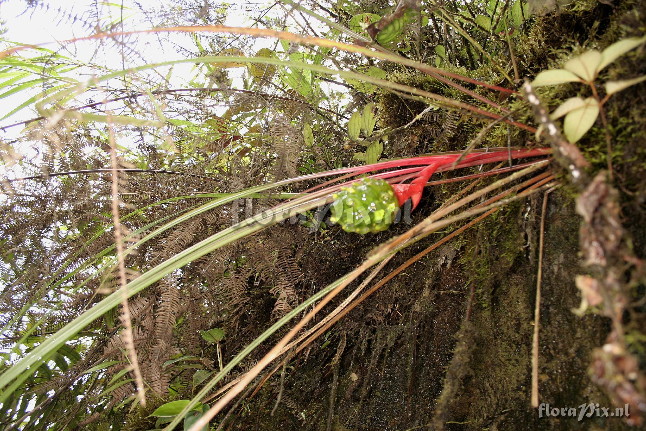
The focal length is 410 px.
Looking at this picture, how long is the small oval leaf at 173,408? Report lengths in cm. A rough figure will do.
6cm
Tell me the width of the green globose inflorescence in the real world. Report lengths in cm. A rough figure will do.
6cm
